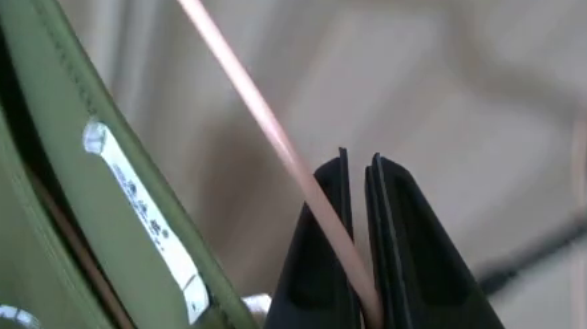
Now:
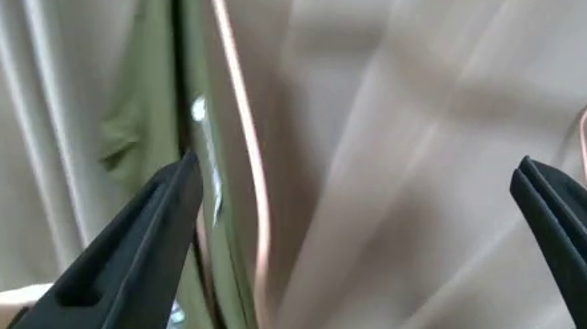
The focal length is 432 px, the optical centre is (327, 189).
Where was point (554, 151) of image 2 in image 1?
[550, 138]
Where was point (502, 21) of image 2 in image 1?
[538, 7]
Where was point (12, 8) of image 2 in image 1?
out of view
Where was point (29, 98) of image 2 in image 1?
out of view
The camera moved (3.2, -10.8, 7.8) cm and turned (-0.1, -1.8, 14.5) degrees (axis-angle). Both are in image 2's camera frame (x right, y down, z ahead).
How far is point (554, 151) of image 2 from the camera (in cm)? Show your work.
In image 1: (550, 138)
Lens distortion: small
With the camera's turn undone = (550, 138) rotated by (0.1, 1.8, -14.5) degrees = (547, 80)
Parallax in y = 80 - 151 = -71 px
Pixels from centre = 80 - 189 = -109 px
Depth = (focal length * move down - pixels from centre * move ahead) / parallax = (432 * (-10.8) - (-109) * 7.8) / (-71) = (-4665.6 - (-850.2)) / (-71) = -3815.4 / (-71) = 53.7 cm
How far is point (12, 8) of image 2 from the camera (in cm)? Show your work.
In image 1: out of view, so can't triangulate
Estimated depth ~ 43.0 cm
